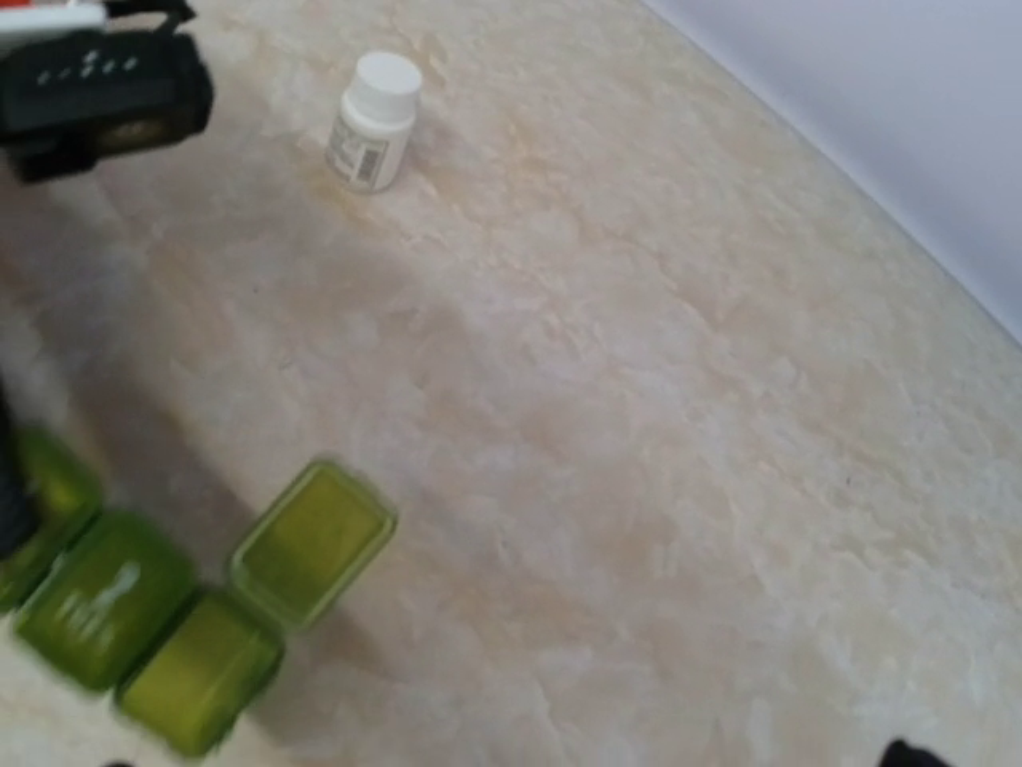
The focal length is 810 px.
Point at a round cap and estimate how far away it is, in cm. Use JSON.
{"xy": [385, 87], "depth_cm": 32.2}
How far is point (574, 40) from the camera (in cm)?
49.8
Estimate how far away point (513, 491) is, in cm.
31.7
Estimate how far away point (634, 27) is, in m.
0.534
